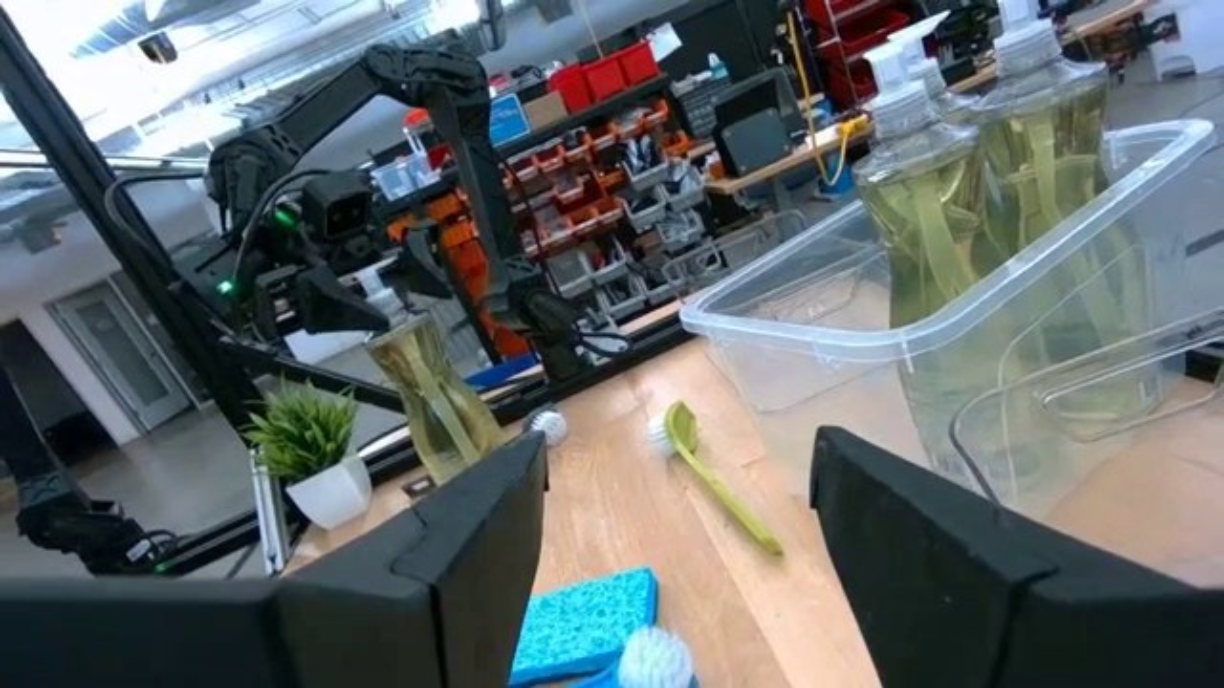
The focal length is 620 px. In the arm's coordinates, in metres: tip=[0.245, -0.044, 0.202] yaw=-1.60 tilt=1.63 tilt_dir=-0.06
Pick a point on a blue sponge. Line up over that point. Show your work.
Blue sponge: pixel (580, 622)
Where the gripper would land: below the picture
Gap right in the picture ≈ -0.117 m
Gap up in the picture ≈ 0.211 m
Picture right, in the arm's axes = (cos(yaw), sin(yaw)) = (cos(-1.60), sin(-1.60)) = (-0.029, -1.000)
Picture up, in the arm's axes = (-sin(yaw), cos(yaw)) = (1.000, -0.029)
Move = gap right × picture right + gap up × picture up = -0.117 × (-0.029, -1.000) + 0.211 × (1.000, -0.029) = (0.214, 0.111) m
Goal = tip + move = (0.245, -0.044) + (0.214, 0.111) = (0.459, 0.067) m
Length of the move = √(0.214² + 0.111²) = 0.241 m
Lined up before the move (within 0.02 m)? 0.241 ≥ 0.02, so no
